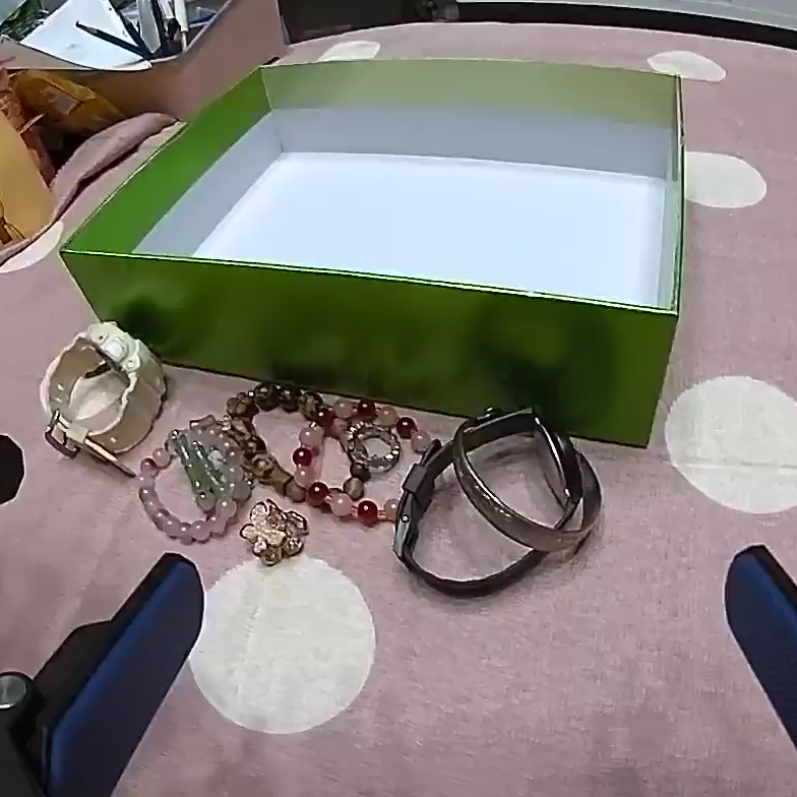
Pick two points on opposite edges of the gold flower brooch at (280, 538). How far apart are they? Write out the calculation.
Actual span ≈ 2.4 cm
Opposite edges: (245, 521), (302, 549)
Span in pixels = sqrt((302 - 245)^2 + (549 - 521)^2) = 64 px
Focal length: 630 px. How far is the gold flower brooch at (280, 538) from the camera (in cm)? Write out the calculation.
Depth = focal length * actual span / span in pixels = 630 * 2.4 / 64 = 23.6 cm
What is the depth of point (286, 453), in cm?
25.5
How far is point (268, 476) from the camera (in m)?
0.242
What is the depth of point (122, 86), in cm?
46.5
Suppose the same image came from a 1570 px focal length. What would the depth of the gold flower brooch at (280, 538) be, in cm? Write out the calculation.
Depth = focal length * actual span / span in pixels = 1570 * 2.4 / 64 = 58.9 cm
